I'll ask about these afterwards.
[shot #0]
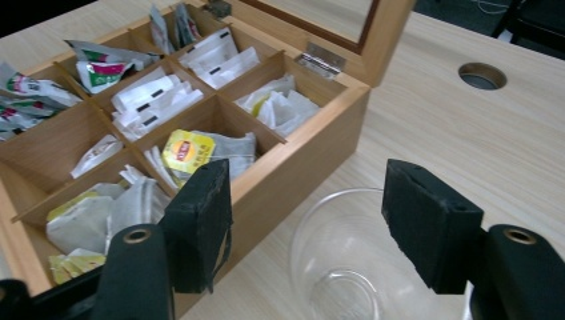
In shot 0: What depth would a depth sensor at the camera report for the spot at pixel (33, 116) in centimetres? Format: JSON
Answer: {"value_cm": 22.2}
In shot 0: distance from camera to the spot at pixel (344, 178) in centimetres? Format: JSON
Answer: {"value_cm": 25.1}
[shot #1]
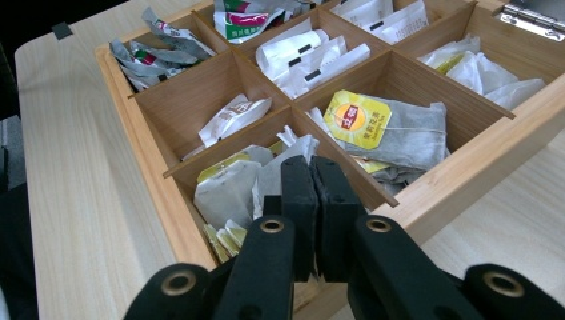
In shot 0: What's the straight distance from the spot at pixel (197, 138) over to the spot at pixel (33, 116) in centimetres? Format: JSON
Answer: {"value_cm": 13.7}
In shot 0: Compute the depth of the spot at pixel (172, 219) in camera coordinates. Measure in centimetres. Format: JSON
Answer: {"value_cm": 6.8}
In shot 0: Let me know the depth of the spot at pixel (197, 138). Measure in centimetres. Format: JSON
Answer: {"value_cm": 20.0}
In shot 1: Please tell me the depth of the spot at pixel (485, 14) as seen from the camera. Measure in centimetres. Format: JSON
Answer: {"value_cm": 17.6}
